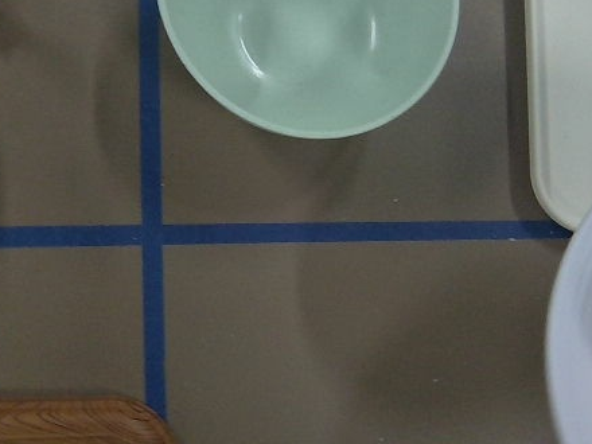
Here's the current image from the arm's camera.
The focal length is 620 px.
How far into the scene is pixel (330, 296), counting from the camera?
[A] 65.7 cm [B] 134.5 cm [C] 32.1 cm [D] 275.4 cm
C
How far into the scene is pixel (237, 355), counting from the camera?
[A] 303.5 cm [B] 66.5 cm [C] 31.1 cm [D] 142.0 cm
C
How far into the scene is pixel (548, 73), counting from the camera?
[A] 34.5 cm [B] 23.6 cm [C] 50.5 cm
A
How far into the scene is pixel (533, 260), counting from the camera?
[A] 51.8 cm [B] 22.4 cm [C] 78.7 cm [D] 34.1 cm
D
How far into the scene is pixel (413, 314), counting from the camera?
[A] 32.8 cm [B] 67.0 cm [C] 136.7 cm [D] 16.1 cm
A
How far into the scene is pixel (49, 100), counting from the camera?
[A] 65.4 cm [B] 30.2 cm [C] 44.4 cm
B
